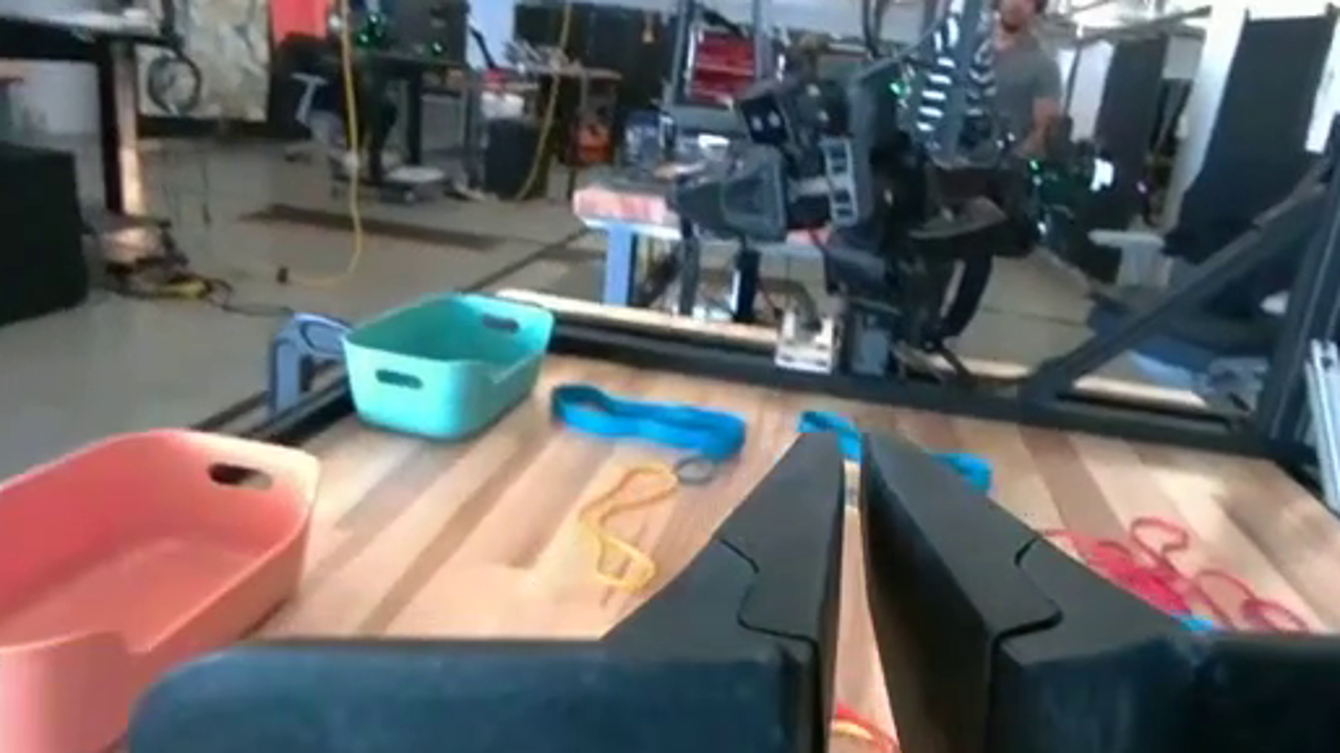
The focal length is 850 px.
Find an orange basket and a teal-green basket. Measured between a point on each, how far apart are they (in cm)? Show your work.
Orange basket: pixel (123, 556), depth ≈ 38.8 cm
Teal-green basket: pixel (447, 379), depth ≈ 54.4 cm
Gap across the image ≈ 11.6 cm
Depth gap = 54.4 - 38.8 = 15.6 cm
Total distance = sqrt(gap across the image^2 + depth gap^2) = sqrt(11.6^2 + 15.6^2) = 19.4 cm
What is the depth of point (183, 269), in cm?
352.5
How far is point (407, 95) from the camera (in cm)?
503.5
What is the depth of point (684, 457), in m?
0.590
